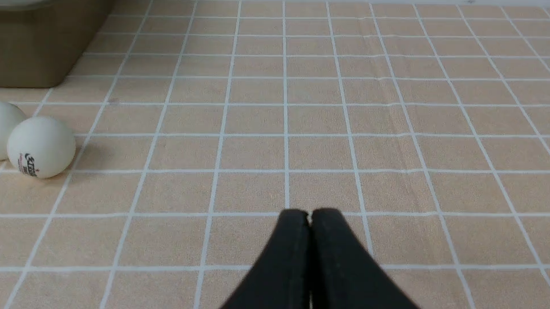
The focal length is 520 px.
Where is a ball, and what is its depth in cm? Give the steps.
Location: (42, 144)
Edges: (27, 174), (55, 119)
Size in pixels = √((55 - 27)² + (174 - 119)²) = 62 px
True size ≈ 3.8 cm
Depth = focal length · true size / size in pixels = 520 · 3.8 / 62 = 31.9 cm
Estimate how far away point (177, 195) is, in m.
0.334
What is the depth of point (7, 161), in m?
0.357
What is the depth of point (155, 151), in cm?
36.7
